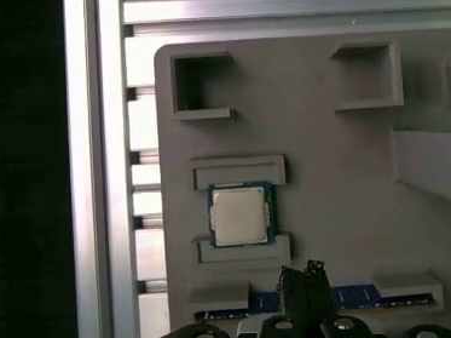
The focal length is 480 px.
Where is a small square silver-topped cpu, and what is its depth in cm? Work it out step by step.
Position in the image: (241, 210)
Edge pixels: (209, 217), (269, 213)
Size in pixels = √((269 - 209)² + (217 - 213)²) = 60 px
Real size ≈ 3.5 cm
Distance from the camera = focal length · real size / size in pixels = 480 · 3.5 / 60 = 28.0 cm
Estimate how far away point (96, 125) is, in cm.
30.0
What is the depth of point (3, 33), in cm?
113.4
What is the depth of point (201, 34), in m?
0.304
